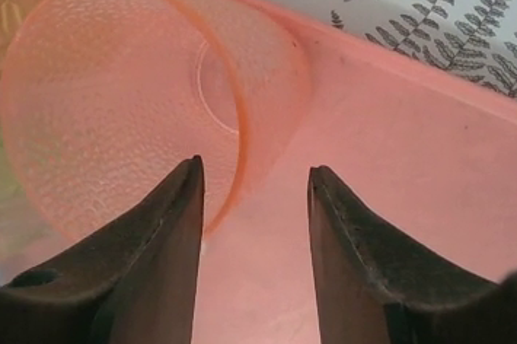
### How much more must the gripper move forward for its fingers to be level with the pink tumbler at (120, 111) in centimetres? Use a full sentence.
The along-axis distance from the fingertips to the pink tumbler at (120, 111) works out to 3.7 cm.

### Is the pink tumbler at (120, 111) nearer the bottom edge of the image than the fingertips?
No.

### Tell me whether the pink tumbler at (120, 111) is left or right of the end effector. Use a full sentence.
To line up with the pink tumbler at (120, 111), the gripper must shift left.

